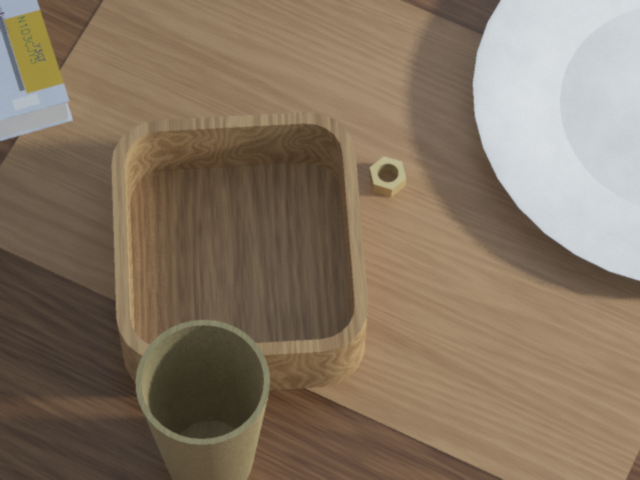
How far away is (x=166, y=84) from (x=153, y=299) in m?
0.142

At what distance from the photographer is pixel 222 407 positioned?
4.055 feet

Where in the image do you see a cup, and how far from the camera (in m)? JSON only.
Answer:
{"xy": [204, 399], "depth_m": 1.230}

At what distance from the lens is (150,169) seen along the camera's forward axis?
4.308 ft

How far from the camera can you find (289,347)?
1.219 meters

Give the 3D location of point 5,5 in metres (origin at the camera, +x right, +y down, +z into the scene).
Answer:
(-0.187, -0.139, 1.341)

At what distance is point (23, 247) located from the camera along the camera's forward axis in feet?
4.265

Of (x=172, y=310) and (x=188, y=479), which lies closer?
(x=188, y=479)

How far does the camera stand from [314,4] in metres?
1.373

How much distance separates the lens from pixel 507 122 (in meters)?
1.323

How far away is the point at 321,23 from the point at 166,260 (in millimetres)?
183

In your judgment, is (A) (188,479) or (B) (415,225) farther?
(B) (415,225)

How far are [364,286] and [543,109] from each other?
0.179 m

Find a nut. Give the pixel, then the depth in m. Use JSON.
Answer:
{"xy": [390, 167], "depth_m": 1.319}

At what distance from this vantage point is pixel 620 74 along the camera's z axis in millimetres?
1350

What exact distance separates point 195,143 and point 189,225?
49mm

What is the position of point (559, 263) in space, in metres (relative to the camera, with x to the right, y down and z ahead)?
(0.138, 0.014, 1.300)

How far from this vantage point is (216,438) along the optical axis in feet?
3.710
